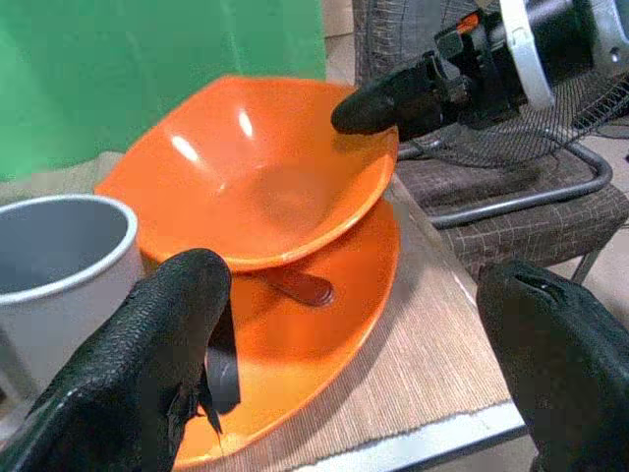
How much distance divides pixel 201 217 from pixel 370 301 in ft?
0.444

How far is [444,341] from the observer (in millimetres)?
219

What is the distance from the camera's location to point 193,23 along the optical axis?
339mm

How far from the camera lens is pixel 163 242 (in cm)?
23.7

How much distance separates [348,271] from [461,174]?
1.759 ft

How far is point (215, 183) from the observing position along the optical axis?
308 mm

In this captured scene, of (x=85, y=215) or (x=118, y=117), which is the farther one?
(x=118, y=117)

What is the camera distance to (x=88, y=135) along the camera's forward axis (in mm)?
382

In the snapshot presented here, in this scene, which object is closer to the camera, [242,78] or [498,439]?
[498,439]

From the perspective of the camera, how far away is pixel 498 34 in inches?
7.59

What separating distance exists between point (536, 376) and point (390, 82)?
0.188 meters

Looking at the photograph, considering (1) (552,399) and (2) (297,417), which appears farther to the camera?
(2) (297,417)

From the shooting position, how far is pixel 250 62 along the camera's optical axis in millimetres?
371

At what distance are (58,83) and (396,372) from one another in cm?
36.0

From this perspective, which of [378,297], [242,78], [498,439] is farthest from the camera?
[242,78]

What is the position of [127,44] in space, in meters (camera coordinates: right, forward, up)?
(-0.161, 0.339, 0.163)

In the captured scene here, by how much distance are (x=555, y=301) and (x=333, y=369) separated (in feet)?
0.468

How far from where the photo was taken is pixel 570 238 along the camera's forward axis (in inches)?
27.20

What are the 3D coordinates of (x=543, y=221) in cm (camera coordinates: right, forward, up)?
(37.7, 66.5, 2.4)

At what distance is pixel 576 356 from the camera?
66 mm

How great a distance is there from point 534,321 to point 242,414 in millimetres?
157

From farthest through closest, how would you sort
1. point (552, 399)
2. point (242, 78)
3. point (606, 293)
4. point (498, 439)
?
1. point (606, 293)
2. point (242, 78)
3. point (498, 439)
4. point (552, 399)

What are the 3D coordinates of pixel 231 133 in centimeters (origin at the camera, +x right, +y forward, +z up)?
(-6.8, 31.8, 8.2)
